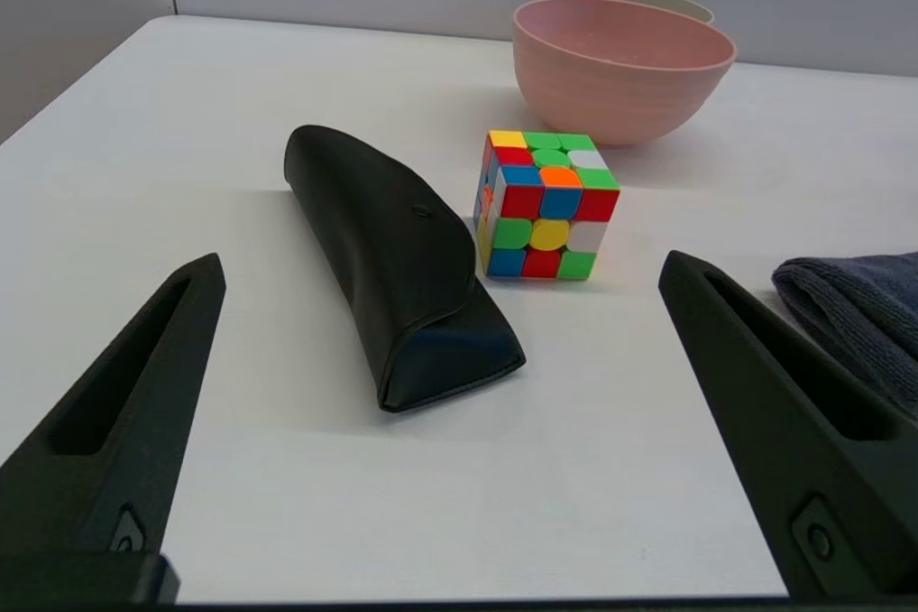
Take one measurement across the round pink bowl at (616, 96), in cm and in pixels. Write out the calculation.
Physical size: about 12.6 cm
Opposite edges: (514, 55), (712, 90)
Size in the image = sqrt((712 - 514)^2 + (90 - 55)^2) = 201 px
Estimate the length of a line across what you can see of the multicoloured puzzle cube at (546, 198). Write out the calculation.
Physical size: about 7.3 cm
Opposite edges: (543, 277), (549, 133)
Size in the image = sqrt((549 - 543)^2 + (277 - 133)^2) = 144 px
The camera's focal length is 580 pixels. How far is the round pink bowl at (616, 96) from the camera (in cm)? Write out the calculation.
Depth = focal length * physical size / size in the image = 580 * 12.6 / 201 = 36.4 cm
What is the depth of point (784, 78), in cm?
55.4
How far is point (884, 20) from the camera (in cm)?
55.1
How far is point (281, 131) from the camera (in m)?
0.405
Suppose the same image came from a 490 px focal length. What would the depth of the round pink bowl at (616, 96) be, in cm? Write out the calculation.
Depth = focal length * physical size / size in the image = 490 * 12.6 / 201 = 30.7 cm
